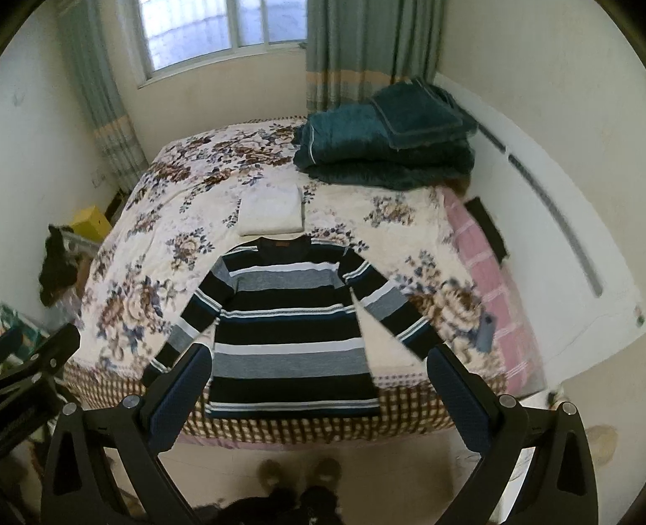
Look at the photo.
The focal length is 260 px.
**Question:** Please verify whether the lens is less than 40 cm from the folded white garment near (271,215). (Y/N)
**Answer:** N

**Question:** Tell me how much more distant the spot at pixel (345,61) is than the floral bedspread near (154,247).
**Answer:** roughly 38.0 cm

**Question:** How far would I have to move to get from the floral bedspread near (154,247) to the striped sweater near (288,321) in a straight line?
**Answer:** roughly 66.1 cm

